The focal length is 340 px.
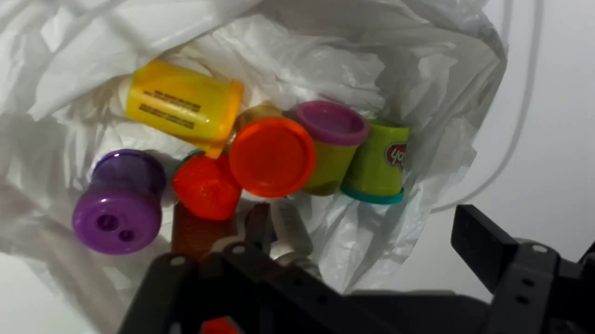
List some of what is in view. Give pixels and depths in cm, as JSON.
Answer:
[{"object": "yellow tub", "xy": [178, 105], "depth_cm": 18.1}, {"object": "green tub", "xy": [376, 159], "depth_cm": 23.4}]

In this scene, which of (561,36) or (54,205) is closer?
(54,205)

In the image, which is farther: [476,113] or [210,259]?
[476,113]

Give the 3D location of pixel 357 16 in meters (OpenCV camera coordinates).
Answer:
(0.035, -0.093, 0.209)

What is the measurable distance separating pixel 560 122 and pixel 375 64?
0.223 m

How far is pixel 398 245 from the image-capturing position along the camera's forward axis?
0.251m

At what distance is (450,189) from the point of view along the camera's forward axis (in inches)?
13.13

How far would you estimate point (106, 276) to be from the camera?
0.212 meters

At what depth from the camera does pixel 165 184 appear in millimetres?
240

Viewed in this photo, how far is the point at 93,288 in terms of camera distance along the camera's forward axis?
0.633 ft

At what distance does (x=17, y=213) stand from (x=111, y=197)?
0.043 m

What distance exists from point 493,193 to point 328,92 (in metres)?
0.228

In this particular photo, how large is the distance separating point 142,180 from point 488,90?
0.689ft

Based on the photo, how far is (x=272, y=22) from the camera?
20.6 cm

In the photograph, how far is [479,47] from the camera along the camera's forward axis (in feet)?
0.608

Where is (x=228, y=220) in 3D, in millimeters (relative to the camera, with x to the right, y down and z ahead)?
(-47, 34, 225)

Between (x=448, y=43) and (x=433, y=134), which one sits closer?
(x=448, y=43)

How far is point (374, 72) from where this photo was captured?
235 millimetres
